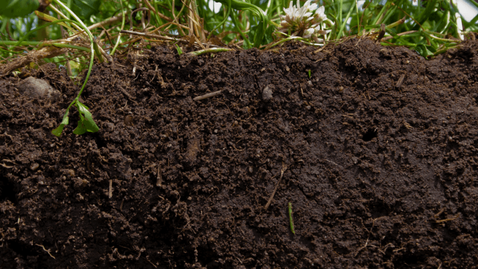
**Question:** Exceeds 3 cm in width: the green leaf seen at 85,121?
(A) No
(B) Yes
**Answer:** A

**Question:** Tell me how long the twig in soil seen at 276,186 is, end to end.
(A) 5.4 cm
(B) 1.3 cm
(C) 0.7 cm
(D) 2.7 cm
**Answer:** D

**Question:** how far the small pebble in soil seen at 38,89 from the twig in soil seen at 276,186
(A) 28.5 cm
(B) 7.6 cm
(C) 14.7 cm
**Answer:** C

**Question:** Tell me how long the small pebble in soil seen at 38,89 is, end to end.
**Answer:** 2.4 cm

